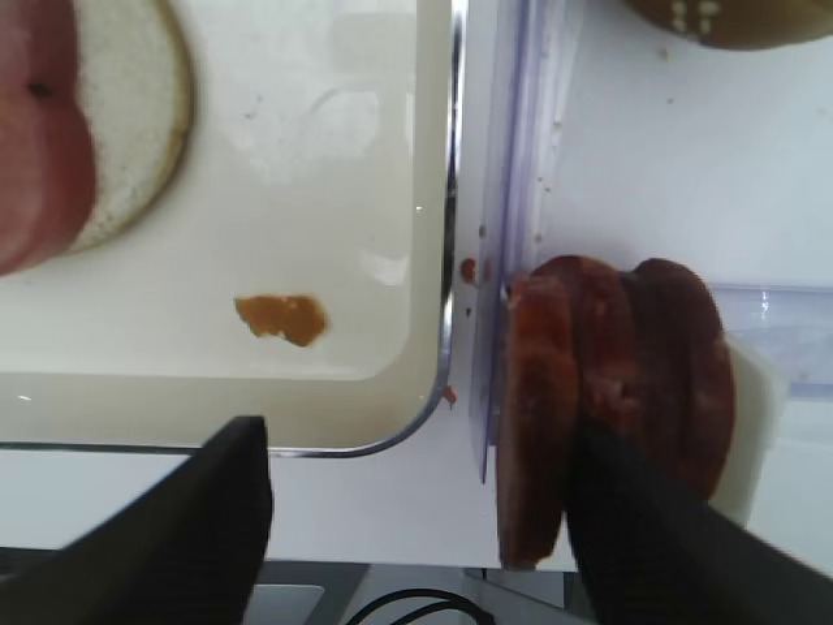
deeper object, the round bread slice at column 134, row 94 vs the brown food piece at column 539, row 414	The round bread slice
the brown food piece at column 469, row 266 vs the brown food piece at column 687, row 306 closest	The brown food piece at column 687, row 306
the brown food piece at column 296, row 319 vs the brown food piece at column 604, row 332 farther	The brown food piece at column 296, row 319
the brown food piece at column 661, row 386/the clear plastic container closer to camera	The brown food piece
